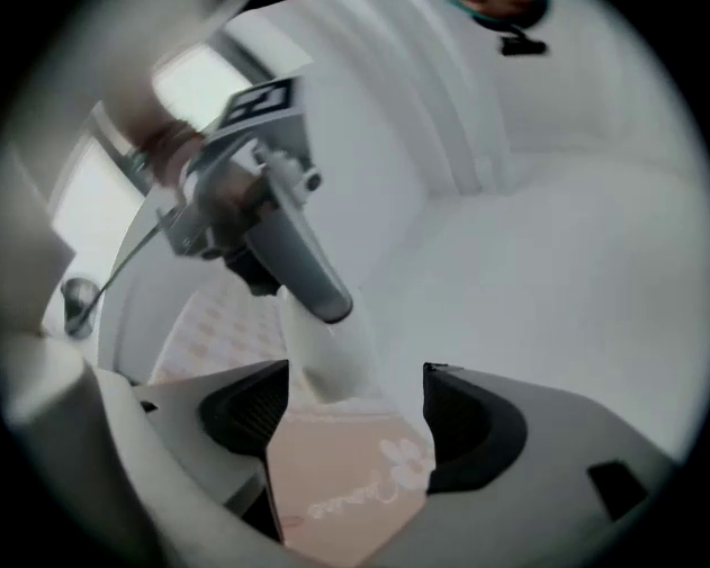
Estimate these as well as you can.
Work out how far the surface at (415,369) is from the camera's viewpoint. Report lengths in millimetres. Roughly 551 mm.
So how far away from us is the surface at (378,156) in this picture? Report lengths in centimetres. Roughly 76.3 cm.
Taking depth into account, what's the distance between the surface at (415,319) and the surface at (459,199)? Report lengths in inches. Roughly 31.0 in.
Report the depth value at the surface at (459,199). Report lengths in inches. Roughly 34.1 in.
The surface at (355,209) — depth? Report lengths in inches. Roughly 31.4 in.
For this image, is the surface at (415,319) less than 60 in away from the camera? Yes.
